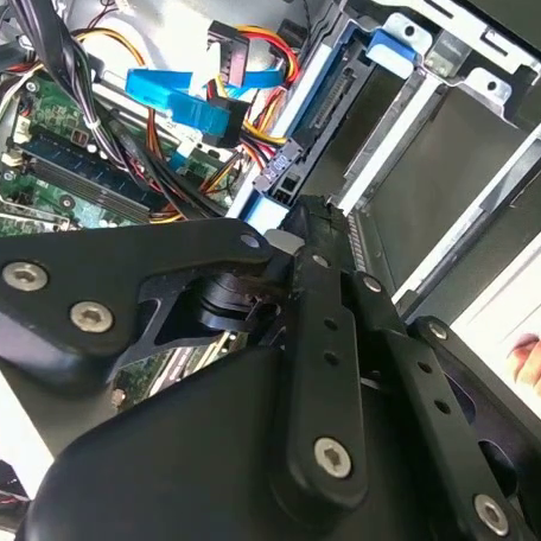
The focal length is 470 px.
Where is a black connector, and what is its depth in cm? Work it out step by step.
Position in the image: (234, 45)
Edge pixels: (228, 25), (228, 83)
Size in pixels = 83 - 25 = 58 px
True size ≈ 2.0 cm
Distance from the camera = focal length × true size / size in pixels = 470 × 2.0 / 58 = 16.2 cm
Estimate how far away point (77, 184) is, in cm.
32.0
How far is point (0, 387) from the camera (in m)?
0.067
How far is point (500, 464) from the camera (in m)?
0.095
